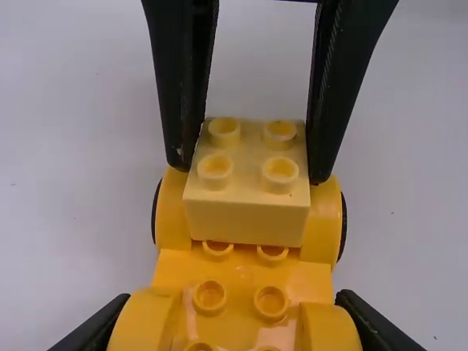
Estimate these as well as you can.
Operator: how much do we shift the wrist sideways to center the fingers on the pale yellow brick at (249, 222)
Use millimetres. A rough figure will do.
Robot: right: 3
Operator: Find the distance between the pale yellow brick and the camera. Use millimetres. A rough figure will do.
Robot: 86
